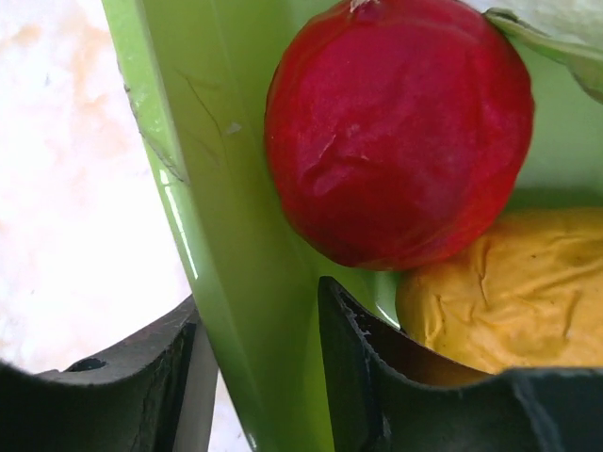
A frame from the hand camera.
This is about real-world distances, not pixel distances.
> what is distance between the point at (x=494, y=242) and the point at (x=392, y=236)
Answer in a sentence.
It comes to 0.037m.
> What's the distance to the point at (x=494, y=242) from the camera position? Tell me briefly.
Somewhere near 0.124m.
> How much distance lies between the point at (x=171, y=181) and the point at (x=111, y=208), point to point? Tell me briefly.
About 0.111m.
